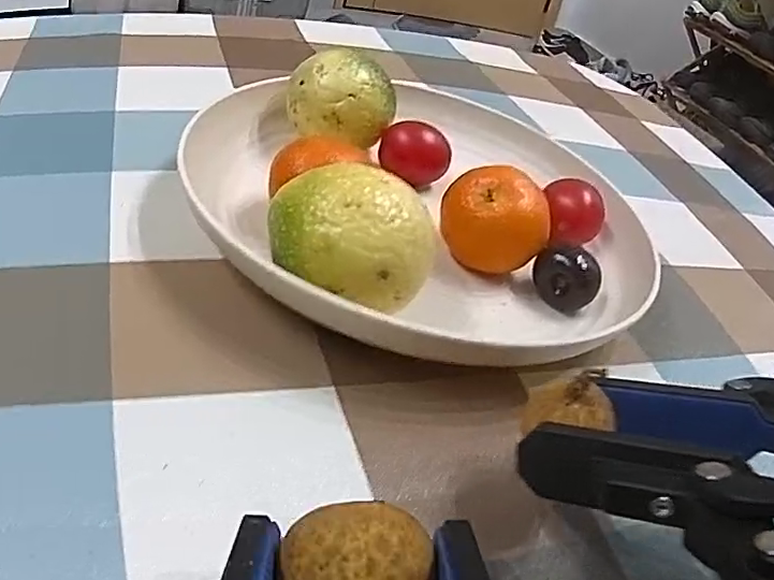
> Looking at the small round brown-speckled fruit at (359, 563) and the green fruit at (352, 228), which would measure shorter in length if you took a ruler to it?
The small round brown-speckled fruit
> Which direction on screen, down or up, brings the small round brown-speckled fruit at (359, 563) to the green fruit at (352, 228)?
Up
> is the small round brown-speckled fruit at (359, 563) farther from the camera than the red tomato at (412, 150) or closer? one word please
Closer
> To be at the red tomato at (412, 150), must the green fruit at (352, 228) go farther from the camera or closer to it?
Farther
> On the screen, which way vertically is the red tomato at (412, 150) from the small round brown-speckled fruit at (359, 563)? Up or down?
Up
